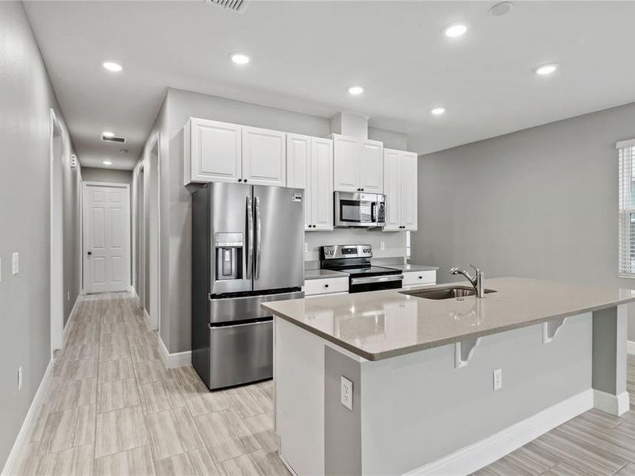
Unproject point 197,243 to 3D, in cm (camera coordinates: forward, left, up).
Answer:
(334, 113, -5)

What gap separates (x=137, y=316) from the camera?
5.57m

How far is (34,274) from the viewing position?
254 centimetres

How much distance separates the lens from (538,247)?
15.7ft

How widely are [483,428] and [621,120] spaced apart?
3916mm

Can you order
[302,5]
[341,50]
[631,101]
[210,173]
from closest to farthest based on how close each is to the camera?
[302,5], [341,50], [210,173], [631,101]

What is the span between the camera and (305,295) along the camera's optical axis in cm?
351

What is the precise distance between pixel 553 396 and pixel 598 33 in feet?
8.41

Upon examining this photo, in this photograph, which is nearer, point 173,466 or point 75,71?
point 173,466

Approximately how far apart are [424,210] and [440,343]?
547 centimetres

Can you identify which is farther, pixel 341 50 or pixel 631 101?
pixel 631 101

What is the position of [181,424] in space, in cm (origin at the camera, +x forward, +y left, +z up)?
(245, 93, -128)

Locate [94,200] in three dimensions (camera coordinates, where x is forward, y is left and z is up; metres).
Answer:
(7.36, 4.62, 0.78)

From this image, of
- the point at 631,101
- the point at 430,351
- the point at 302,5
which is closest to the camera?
the point at 430,351

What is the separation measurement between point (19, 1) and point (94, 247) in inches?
242

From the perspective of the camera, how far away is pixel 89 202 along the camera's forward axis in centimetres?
729

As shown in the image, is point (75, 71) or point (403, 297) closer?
point (403, 297)

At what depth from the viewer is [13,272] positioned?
6.54 ft

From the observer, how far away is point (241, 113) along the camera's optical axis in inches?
151

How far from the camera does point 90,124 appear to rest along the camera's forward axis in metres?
4.68

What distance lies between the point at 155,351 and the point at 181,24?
10.6ft

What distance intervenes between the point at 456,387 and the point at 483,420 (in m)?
0.34

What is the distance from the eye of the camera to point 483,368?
208 centimetres
